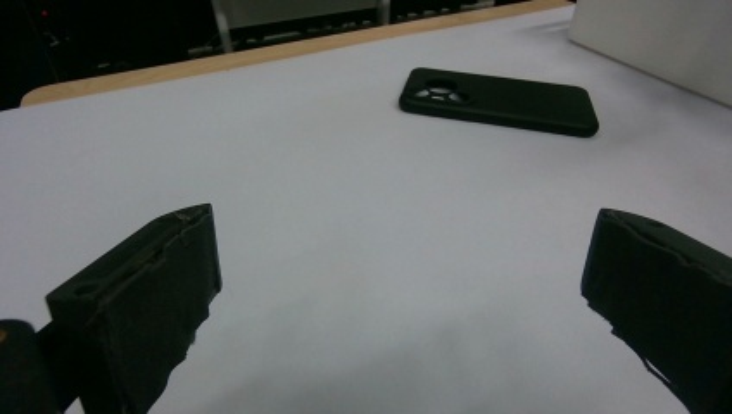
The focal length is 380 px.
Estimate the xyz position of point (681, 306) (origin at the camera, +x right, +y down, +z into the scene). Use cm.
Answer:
(5.8, 1.8, 6.8)

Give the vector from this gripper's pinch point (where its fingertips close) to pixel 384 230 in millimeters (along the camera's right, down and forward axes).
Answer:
(1, 6, 112)

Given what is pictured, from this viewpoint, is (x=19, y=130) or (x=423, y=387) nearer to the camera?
(x=423, y=387)

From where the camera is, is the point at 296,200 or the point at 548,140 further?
the point at 548,140

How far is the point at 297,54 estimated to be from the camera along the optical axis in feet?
1.540

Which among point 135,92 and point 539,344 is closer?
point 539,344

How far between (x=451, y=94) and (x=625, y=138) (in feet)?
0.474

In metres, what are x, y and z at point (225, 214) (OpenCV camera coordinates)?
(-0.088, 0.004, 0.234)

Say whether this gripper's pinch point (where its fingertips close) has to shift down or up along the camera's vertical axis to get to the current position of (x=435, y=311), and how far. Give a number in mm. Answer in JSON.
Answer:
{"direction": "down", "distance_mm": 44}

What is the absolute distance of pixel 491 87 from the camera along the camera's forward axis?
1.123 ft

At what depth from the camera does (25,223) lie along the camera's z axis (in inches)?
8.94

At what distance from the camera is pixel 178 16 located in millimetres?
1418

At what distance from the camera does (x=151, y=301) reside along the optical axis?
6.5 centimetres

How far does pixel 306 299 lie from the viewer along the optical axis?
19.1 centimetres

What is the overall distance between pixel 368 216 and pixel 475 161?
0.322 ft

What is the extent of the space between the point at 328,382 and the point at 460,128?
0.737 ft

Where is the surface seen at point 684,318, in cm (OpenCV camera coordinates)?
(5.8, 2.0, 6.7)

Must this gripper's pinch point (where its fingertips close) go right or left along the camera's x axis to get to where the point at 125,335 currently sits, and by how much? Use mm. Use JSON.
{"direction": "left", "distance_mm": 48}

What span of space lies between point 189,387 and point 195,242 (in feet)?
0.368

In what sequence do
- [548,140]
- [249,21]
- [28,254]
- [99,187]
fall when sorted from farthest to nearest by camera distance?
[249,21] → [548,140] → [99,187] → [28,254]

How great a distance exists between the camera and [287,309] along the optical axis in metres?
0.186

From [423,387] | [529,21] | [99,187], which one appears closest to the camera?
[423,387]

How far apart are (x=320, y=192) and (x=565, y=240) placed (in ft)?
0.505

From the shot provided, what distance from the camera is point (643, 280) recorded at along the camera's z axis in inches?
2.95

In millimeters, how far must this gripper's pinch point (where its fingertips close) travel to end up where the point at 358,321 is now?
85

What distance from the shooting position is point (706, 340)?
0.064 meters

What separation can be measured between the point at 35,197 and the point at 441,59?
0.377 metres
